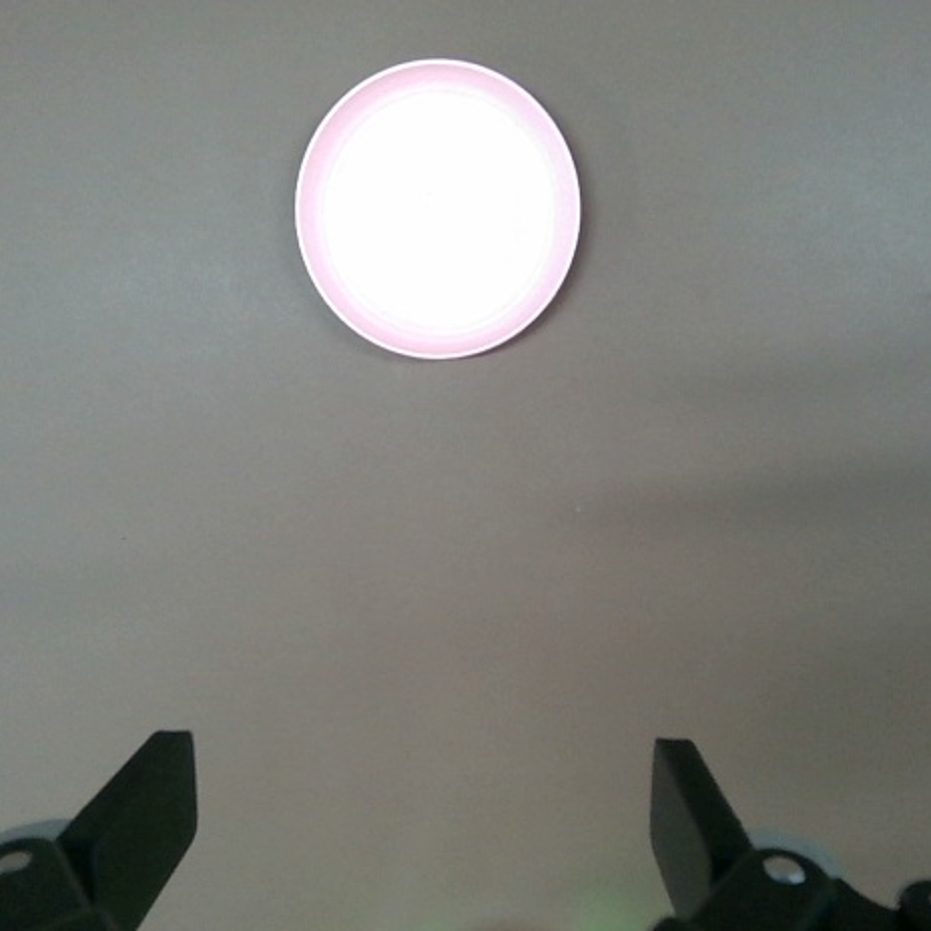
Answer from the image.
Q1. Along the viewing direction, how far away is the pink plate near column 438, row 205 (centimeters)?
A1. 55.0 centimeters

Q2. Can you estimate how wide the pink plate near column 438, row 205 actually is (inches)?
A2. 7.8 inches

